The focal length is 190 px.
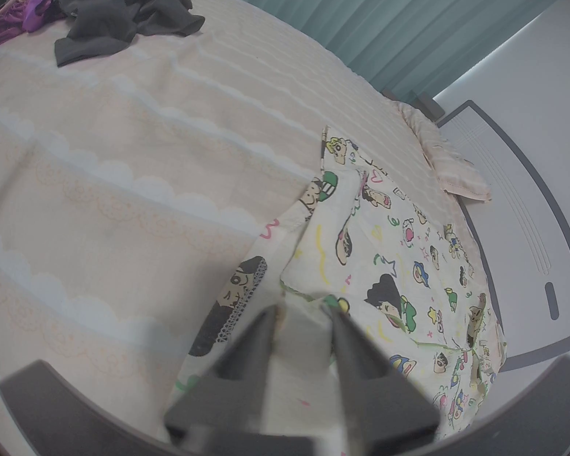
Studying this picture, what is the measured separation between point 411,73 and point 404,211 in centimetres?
151.9

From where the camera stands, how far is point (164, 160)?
4.47 inches

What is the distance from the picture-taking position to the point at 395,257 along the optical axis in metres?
0.203

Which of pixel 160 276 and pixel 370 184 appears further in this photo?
pixel 370 184

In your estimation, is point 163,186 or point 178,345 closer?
point 178,345

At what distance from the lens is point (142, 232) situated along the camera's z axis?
93 mm

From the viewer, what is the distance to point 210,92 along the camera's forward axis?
16.1cm

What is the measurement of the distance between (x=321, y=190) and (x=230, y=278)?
0.088 metres

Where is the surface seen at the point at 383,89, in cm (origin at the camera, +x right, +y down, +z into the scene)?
(75.4, -107.3, 113.0)

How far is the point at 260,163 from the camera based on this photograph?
0.156m

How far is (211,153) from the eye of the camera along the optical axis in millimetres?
135

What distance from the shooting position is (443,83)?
92.3 cm

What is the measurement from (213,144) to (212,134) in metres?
0.012

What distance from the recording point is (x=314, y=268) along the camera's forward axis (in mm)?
132

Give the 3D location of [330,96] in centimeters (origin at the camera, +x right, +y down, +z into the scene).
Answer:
(9.3, -28.0, 34.0)

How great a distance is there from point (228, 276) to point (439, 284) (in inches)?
12.54

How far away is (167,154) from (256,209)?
7.5 centimetres

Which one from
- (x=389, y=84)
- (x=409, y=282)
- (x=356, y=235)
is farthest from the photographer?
(x=389, y=84)

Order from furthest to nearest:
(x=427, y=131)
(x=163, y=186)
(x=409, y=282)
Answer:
1. (x=427, y=131)
2. (x=409, y=282)
3. (x=163, y=186)

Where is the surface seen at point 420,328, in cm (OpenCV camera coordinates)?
(15.7, 12.4, 17.8)

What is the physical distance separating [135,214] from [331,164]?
0.197 m

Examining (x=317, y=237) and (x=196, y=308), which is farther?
(x=317, y=237)

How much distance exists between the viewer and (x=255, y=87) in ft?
0.682
